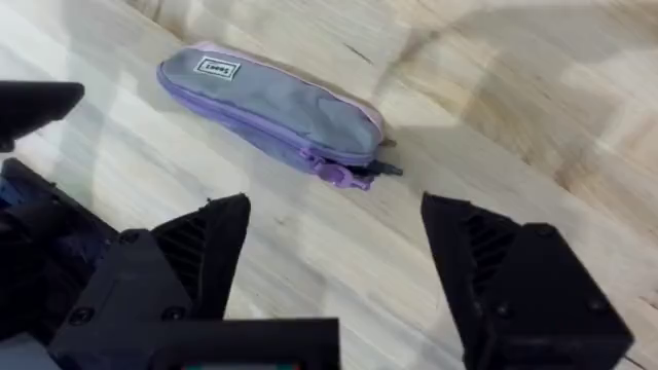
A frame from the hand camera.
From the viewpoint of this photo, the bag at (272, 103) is 33.2cm away.
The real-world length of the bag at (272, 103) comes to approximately 21.8cm.
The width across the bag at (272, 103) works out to 7.8cm.
